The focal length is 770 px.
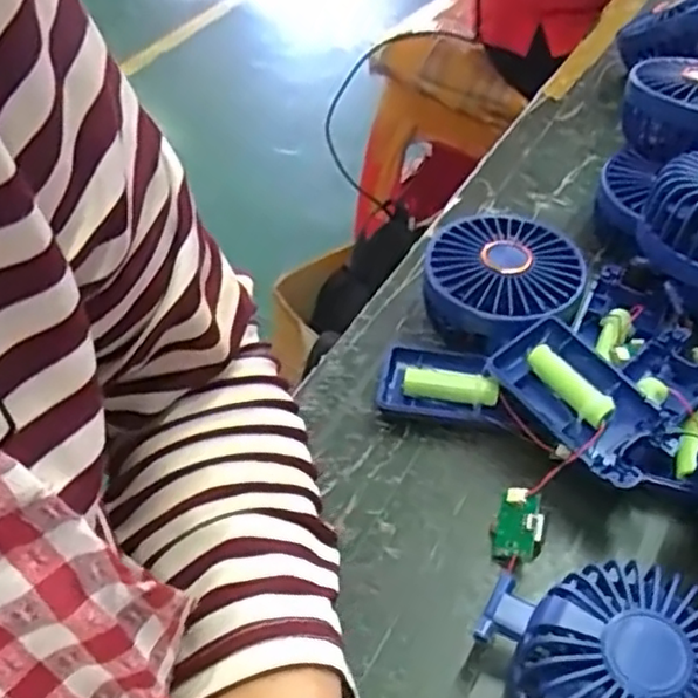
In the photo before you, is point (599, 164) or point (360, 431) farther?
point (599, 164)

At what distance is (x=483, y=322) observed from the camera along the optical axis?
39.9 cm

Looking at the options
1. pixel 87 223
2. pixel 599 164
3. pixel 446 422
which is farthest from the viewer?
pixel 599 164

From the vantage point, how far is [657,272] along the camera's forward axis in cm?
43.9

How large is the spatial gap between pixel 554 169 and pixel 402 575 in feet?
1.088

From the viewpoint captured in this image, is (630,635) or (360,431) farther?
(360,431)

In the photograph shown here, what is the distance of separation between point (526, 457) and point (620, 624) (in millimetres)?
121

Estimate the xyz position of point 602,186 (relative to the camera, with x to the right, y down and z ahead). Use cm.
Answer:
(15.6, -9.9, 46.5)

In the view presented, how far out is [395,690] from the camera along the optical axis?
30.2 cm

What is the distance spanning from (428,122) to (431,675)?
894 millimetres

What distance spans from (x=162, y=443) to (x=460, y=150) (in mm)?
862

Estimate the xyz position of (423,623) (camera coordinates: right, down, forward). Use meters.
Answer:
(0.032, 0.118, 0.321)

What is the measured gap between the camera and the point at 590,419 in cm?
35.2

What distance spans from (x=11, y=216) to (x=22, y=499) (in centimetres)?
6.2

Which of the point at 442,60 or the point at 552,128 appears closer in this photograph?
the point at 552,128

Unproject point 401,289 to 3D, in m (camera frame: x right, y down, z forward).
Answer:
(0.032, -0.034, 0.458)

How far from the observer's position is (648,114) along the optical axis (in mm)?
471

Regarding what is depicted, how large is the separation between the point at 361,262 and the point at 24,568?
882 millimetres

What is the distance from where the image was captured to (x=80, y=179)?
22.2 centimetres

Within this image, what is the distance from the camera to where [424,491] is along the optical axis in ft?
1.215

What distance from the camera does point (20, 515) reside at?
0.556ft

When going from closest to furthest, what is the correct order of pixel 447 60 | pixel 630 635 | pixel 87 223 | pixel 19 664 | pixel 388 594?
pixel 19 664
pixel 87 223
pixel 630 635
pixel 388 594
pixel 447 60

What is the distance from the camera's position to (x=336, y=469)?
0.380 m
